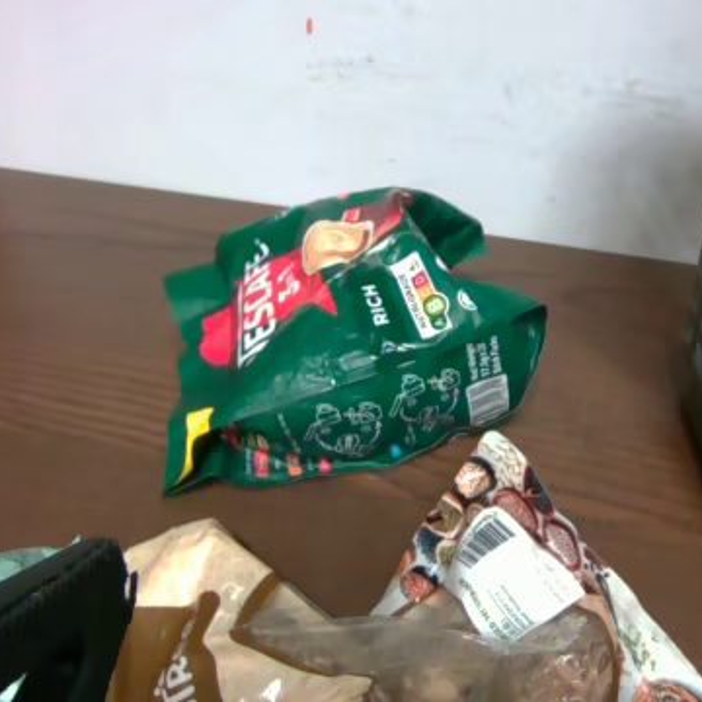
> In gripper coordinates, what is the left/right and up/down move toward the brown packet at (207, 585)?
left: 8.2 cm / down: 10.4 cm
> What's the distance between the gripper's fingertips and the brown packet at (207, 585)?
16.4 cm
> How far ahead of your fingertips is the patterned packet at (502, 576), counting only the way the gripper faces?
10.2 cm
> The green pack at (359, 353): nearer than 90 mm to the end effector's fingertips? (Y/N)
N
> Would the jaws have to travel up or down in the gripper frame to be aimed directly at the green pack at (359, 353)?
down
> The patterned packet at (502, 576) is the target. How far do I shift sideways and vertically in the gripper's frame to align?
right: 2.5 cm / down: 10.4 cm
